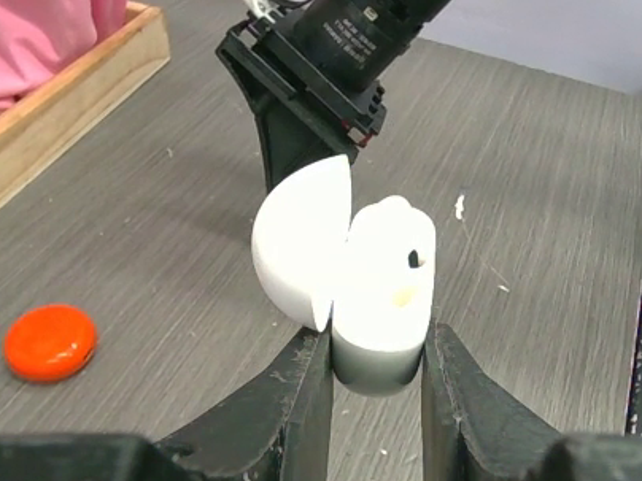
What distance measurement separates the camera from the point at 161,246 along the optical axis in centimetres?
45.7

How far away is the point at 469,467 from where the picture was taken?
0.06m

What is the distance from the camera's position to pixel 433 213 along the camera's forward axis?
496mm

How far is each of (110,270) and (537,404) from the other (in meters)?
0.29

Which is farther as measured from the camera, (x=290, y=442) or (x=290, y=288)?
(x=290, y=288)

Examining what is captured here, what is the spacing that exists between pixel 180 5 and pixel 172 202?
0.36 meters

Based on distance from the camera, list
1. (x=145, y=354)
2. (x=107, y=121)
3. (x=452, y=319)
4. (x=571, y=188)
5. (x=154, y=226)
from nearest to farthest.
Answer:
(x=145, y=354), (x=452, y=319), (x=154, y=226), (x=571, y=188), (x=107, y=121)

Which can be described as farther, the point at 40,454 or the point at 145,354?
the point at 145,354

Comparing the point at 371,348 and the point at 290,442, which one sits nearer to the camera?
the point at 290,442

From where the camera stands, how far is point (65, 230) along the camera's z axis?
1.530 ft

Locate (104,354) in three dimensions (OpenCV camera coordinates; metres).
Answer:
(-0.130, 0.069, 0.387)

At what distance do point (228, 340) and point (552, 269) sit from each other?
0.793 feet

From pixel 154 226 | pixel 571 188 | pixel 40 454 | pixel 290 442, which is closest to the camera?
pixel 40 454

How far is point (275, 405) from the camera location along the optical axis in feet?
0.30

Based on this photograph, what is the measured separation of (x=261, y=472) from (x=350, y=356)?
0.06 m

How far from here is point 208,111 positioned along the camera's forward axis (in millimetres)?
591

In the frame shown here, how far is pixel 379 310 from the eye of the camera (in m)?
0.13

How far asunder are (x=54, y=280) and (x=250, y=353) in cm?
14.5

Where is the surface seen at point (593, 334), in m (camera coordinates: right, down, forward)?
(0.187, 0.064, 0.409)

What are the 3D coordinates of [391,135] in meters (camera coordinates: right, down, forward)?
(0.066, -0.096, 0.577)

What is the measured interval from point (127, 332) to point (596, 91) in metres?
0.54

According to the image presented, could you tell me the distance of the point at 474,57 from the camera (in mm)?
699

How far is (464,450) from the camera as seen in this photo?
0.07m
